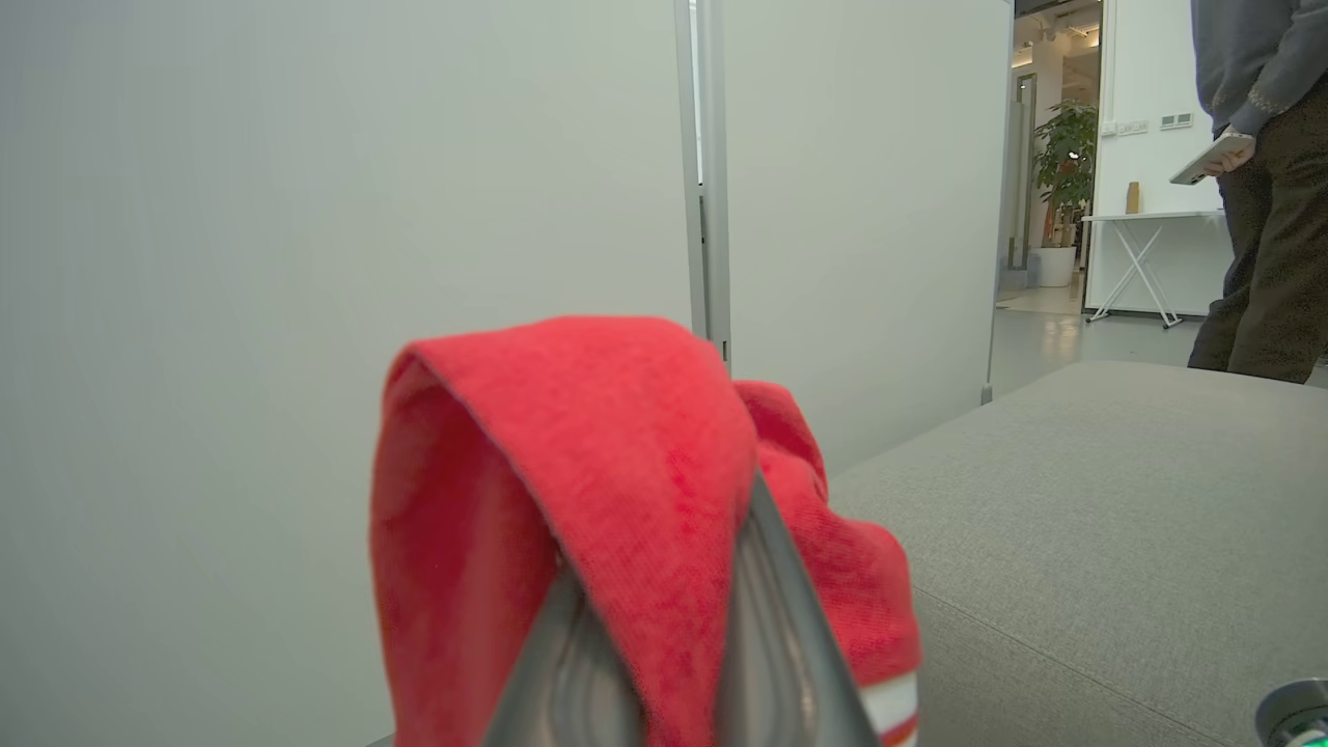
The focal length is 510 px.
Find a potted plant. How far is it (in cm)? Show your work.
Position in the image: (1062, 164)
Endpoints: (1063, 286), (1066, 100)
Apparent span = √((1066 - 1063)² + (286 - 100)²) = 186 px
Real span ≈ 154.2 cm
Depth = focal length × real span / apparent span = 510 × 154.2 / 186 = 422.8 cm
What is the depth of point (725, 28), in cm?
76.5
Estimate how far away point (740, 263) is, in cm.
84.9
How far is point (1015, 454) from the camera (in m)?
0.650
